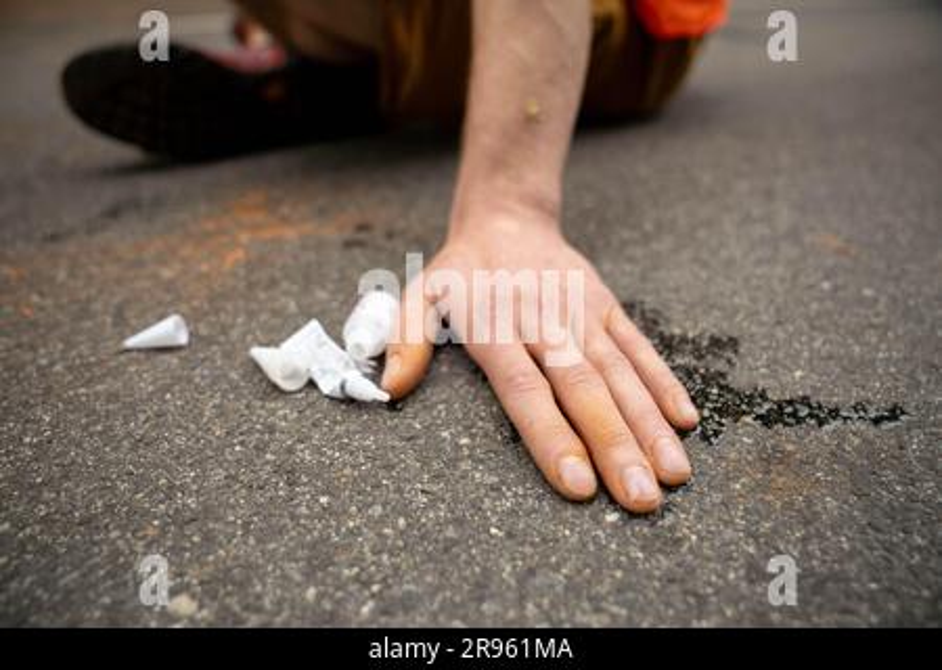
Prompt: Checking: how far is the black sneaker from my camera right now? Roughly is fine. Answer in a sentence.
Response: The black sneaker sits about 68 centimeters away.

